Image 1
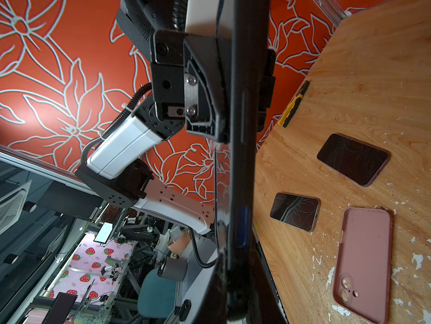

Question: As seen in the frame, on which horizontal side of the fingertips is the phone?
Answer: Right

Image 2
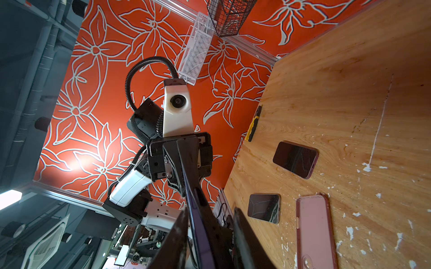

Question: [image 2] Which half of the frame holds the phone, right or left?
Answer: Right

